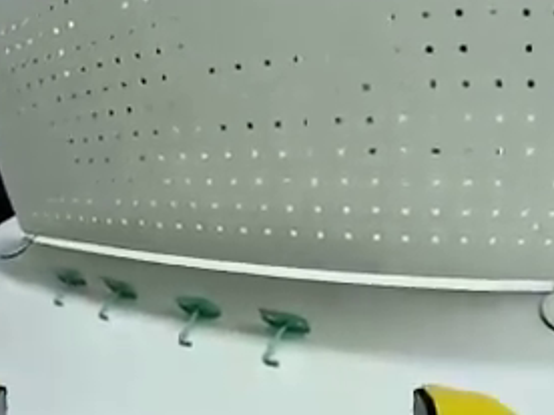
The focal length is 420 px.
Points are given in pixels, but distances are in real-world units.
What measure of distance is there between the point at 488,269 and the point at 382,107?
6.68 inches

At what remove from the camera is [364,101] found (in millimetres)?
317

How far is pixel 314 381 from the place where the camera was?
289 mm

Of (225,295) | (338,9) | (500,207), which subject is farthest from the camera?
(225,295)

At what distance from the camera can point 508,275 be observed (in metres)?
0.334

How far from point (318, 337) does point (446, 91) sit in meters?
0.214

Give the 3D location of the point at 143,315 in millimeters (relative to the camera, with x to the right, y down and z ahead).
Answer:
(-125, 106, 384)

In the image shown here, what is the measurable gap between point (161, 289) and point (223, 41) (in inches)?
10.04

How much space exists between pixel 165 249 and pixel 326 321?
0.691 feet

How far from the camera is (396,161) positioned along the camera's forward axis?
0.329 metres

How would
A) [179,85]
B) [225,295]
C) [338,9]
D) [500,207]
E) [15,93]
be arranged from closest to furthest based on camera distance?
[338,9] → [500,207] → [179,85] → [225,295] → [15,93]

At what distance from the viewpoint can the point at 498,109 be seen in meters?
0.281

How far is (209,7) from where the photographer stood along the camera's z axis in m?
0.322

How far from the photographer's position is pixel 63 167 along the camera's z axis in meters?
0.472

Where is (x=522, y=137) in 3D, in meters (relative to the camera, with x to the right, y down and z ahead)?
(0.190, -0.050, 0.283)

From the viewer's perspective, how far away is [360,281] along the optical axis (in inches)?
15.37

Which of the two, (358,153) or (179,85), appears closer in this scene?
(358,153)

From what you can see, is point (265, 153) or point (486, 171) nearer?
point (486, 171)

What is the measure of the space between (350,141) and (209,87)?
13.0 centimetres

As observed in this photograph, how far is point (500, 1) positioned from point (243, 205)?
28.6cm

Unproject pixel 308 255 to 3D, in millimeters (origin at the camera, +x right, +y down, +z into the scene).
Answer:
(30, 45, 399)

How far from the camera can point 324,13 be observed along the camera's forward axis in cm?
29.5

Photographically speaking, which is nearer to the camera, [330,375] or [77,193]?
[330,375]
